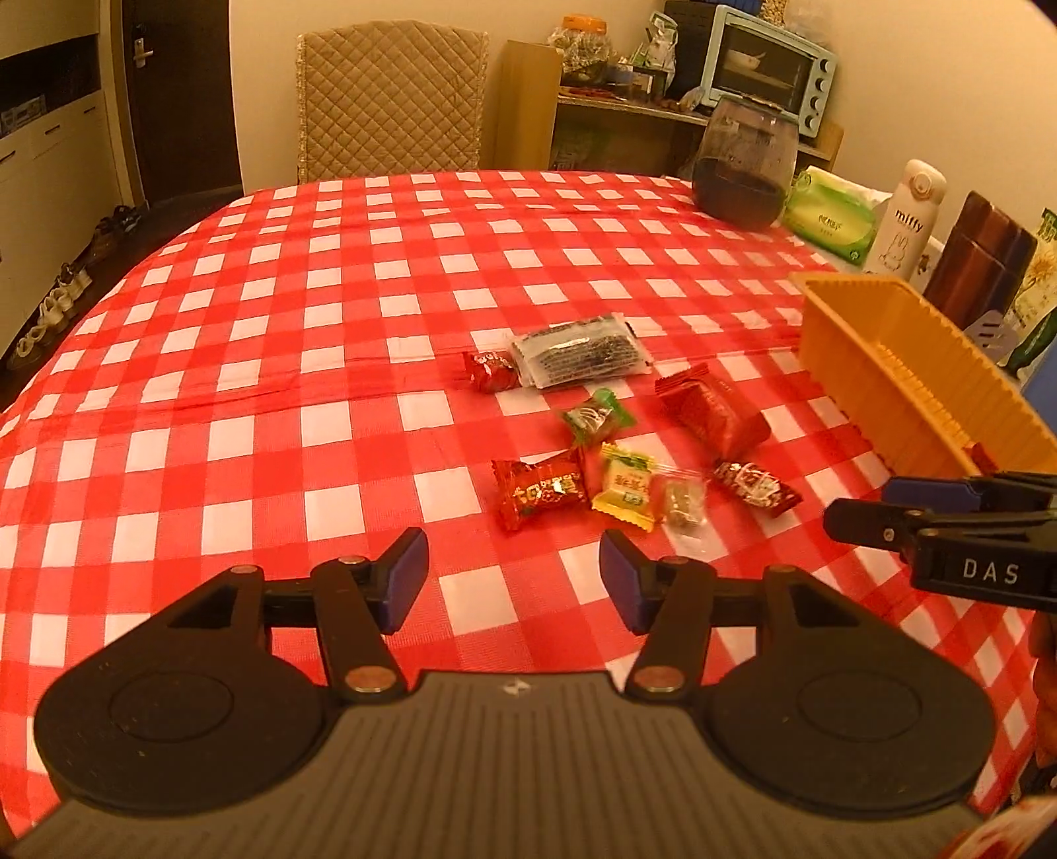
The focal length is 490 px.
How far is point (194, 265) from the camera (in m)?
0.353
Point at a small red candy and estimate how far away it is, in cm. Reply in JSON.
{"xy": [490, 369], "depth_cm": 26.6}
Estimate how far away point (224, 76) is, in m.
1.820
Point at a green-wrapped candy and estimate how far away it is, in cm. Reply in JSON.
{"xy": [593, 417], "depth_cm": 25.4}
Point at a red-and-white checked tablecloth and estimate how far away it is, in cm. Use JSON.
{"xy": [329, 344], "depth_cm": 29.2}
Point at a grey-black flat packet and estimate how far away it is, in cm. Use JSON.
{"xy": [578, 347], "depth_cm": 28.2}
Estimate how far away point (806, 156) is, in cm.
110.3
